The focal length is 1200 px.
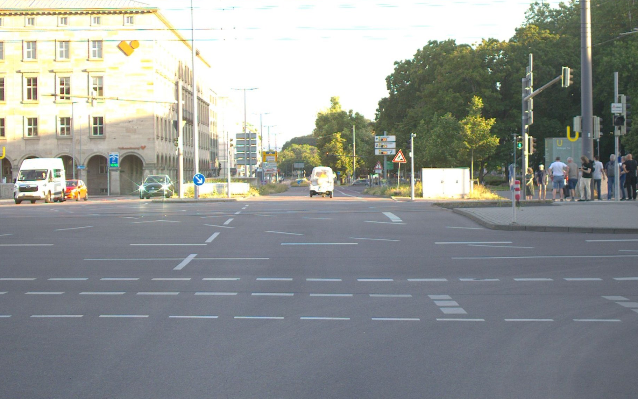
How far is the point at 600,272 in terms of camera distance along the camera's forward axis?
57.4 ft

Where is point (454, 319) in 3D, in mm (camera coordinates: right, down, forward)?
(1417, 1247, 12582)

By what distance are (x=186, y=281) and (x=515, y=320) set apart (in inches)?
213

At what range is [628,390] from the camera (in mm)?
8734

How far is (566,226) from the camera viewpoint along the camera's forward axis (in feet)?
84.3

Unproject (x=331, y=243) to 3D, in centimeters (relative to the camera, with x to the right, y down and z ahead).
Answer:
(23, 84, 2313)

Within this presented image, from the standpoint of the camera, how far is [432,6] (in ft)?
127

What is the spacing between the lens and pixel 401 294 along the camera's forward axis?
1491cm

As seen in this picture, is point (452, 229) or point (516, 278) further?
point (452, 229)

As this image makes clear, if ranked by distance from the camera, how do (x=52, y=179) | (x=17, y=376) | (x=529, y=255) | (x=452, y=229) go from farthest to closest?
(x=52, y=179), (x=452, y=229), (x=529, y=255), (x=17, y=376)

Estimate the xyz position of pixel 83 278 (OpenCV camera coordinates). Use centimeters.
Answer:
(-326, 108, 1657)

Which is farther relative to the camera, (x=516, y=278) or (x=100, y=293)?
(x=516, y=278)

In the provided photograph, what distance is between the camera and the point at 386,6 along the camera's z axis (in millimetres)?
38691

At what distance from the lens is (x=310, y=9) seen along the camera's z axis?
38.7 meters

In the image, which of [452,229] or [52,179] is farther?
[52,179]

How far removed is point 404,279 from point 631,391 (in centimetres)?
795

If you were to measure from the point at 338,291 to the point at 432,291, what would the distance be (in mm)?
1207

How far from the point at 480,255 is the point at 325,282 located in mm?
4953

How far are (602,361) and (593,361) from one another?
7cm

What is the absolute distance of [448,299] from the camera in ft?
47.3

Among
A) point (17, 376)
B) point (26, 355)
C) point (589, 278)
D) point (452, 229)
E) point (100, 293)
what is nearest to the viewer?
point (17, 376)

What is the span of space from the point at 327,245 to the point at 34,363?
13513 mm

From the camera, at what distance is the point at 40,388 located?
8505 mm
